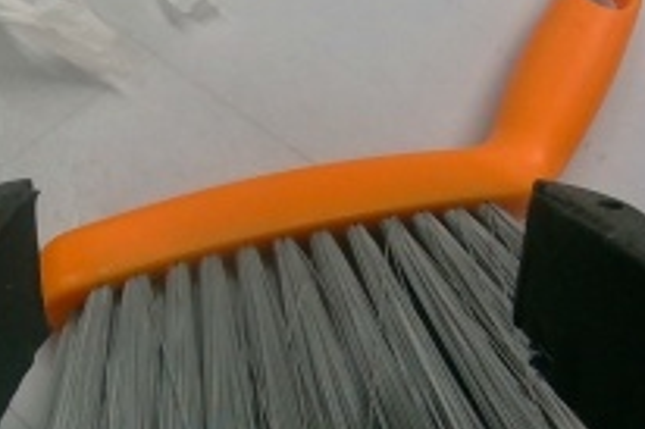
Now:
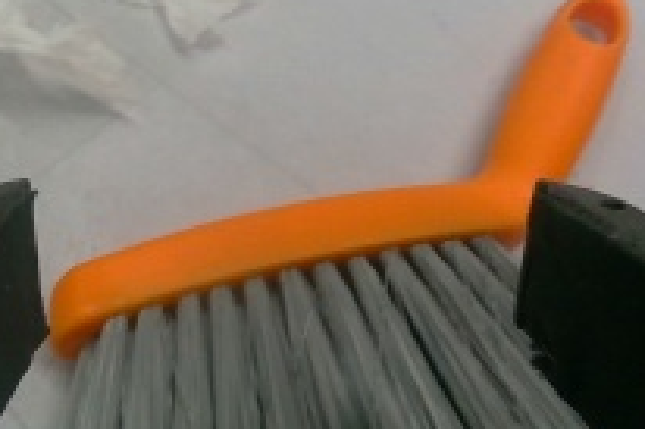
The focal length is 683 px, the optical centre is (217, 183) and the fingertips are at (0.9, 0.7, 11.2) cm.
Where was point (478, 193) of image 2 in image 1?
[484, 160]
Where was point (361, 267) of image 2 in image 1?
[360, 237]
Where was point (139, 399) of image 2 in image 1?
[124, 373]
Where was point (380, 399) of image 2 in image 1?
[380, 371]
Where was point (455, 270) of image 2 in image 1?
[459, 239]
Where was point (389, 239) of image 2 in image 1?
[390, 207]
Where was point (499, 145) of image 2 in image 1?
[506, 112]
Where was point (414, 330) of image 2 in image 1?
[416, 301]
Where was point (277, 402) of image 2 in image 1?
[270, 376]
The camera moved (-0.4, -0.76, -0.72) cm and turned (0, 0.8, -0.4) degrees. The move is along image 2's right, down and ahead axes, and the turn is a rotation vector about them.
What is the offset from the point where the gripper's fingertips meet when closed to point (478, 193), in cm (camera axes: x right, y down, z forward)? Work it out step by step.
In image 1: (484, 160)
Lens distortion: small
With the camera's turn undone = (484, 160) rotated by (0, -0.8, 0.4) degrees = (473, 162)
Disparity in y = 162 - 193 = -31 px
Pixels from centre = 162 - 183 = -21 px
Depth = (focal length * move down - pixels from centre * move ahead) / disparity = (683 * (-0.76) - (-21) * (-0.72)) / (-31) = (-519.08 - 15.12) / (-31) = -534.2 / (-31) = 17.2 cm
Right of the camera = (x - centre x) * depth / focal length = (478 - 217) * 17.2 / 683 = 6.6 cm
Down from the camera = (y - centre y) * depth / focal length = (193 - 183) * 17.2 / 683 = 0.3 cm
From the fingertips = (right, down, depth) - fingertips = (6.6, 0.3, 17.2) - (0.9, 0.7, 11.2) = (5.7, -0.4, 6.0) cm
Would closing now pinch that exact spot? no
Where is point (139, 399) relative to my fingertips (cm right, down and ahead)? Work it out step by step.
In image 1: (124, 373)
Lens distortion: small
With the camera's turn undone = (124, 373) rotated by (0, -0.8, 0.4) degrees = (113, 373)
Disparity in x = 113 - 139 = -26 px
Pixels from centre = 113 - 217 = -104 px
Depth = (focal length * move right - pixels from centre * move ahead) / disparity = (683 * (-0.4) - (-104) * (-0.72)) / (-26) = (-273.2 - 74.88) / (-26) = -348.08 / (-26) = 13.4 cm
Right of the camera = (x - centre x) * depth / focal length = (139 - 217) * 13.4 / 683 = -1.5 cm
Down from the camera = (y - centre y) * depth / focal length = (399 - 183) * 13.4 / 683 = 4.2 cm
From the fingertips = (right, down, depth) - fingertips = (-1.5, 4.2, 13.4) - (0.9, 0.7, 11.2) = (-2.4, 3.5, 2.2) cm
Would closing now pinch that exact spot? no
